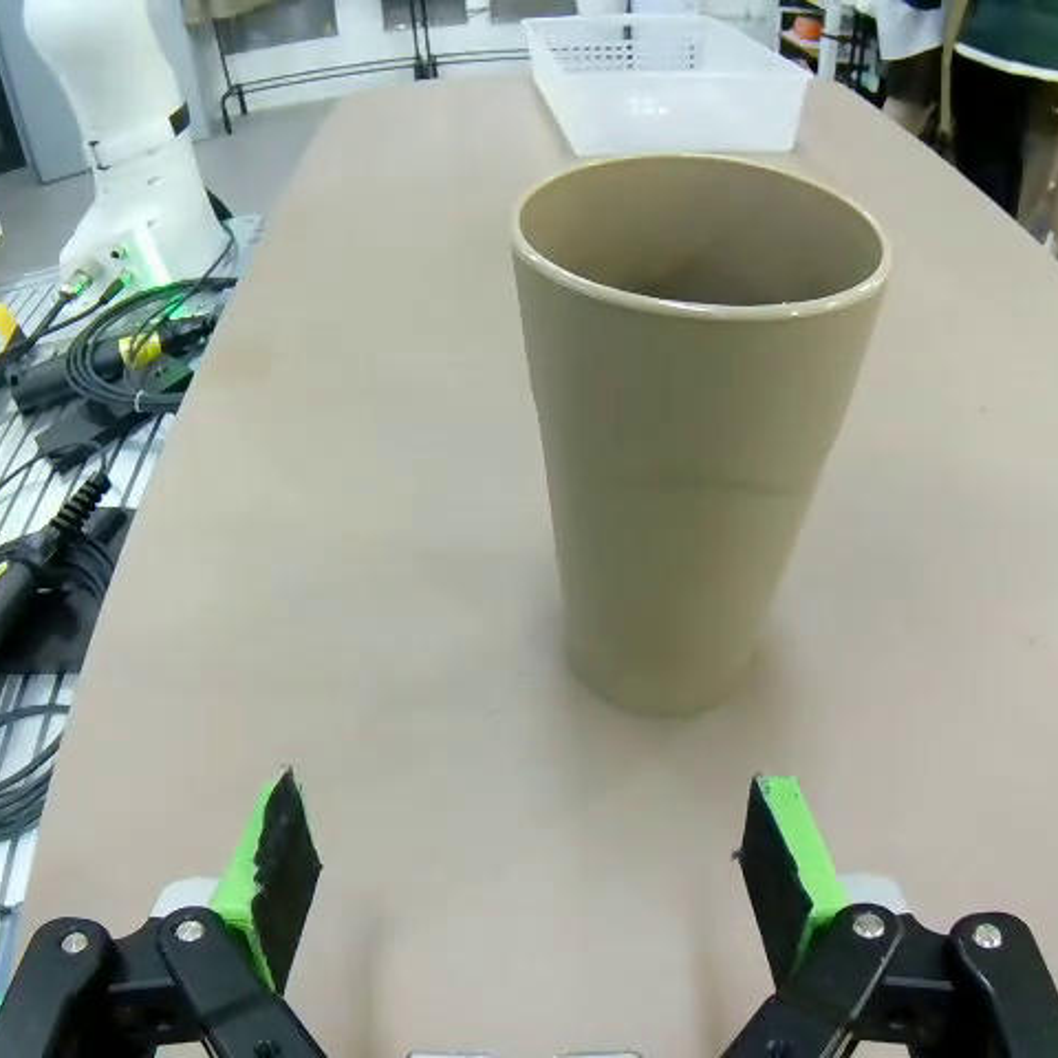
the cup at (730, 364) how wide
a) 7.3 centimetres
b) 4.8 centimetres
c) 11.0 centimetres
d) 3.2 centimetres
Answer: a) 7.3 centimetres
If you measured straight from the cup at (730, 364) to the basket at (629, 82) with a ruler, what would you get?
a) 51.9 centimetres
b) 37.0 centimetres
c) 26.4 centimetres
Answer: a) 51.9 centimetres
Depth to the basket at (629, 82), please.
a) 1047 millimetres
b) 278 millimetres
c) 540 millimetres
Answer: c) 540 millimetres
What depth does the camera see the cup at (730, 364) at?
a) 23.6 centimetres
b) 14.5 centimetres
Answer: b) 14.5 centimetres
